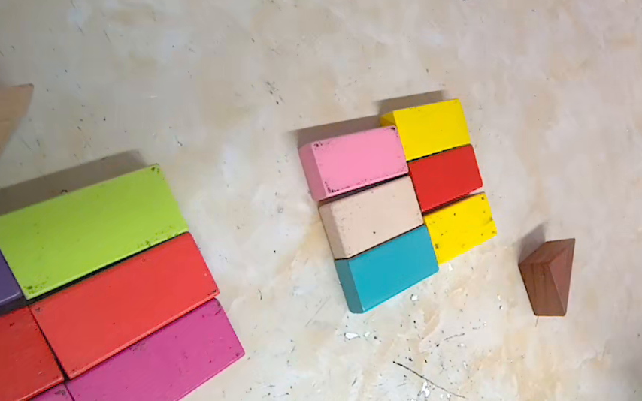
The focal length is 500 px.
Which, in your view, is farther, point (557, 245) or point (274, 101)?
point (557, 245)

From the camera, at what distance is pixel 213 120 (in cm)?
26.8

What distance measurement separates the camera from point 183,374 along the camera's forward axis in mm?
230

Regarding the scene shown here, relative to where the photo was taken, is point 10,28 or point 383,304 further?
point 383,304

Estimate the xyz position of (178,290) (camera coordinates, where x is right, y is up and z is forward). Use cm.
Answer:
(-5.7, -3.6, 23.3)

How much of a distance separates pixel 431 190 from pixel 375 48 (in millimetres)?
91

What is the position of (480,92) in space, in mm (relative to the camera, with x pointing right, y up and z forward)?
(122, 77, 371)

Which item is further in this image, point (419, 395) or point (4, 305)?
point (419, 395)

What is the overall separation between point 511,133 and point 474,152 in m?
0.051

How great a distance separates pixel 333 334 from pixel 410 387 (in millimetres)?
63

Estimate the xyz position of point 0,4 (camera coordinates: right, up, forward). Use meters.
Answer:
(-0.118, 0.070, 0.235)

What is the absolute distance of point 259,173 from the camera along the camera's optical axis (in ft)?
0.902

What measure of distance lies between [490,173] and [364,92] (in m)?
0.119

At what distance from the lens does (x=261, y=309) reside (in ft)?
0.869

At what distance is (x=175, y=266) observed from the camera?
23.5 cm

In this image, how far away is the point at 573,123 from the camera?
1.418 feet

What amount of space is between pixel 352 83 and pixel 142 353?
177 mm

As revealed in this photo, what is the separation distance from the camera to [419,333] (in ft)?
1.017

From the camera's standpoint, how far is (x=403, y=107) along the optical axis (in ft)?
1.082

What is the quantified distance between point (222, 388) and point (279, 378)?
2.8 centimetres

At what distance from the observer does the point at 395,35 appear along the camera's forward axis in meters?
0.336

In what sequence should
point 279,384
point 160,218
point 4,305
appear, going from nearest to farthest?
point 4,305, point 160,218, point 279,384

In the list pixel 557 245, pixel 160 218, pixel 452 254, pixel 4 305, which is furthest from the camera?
pixel 557 245
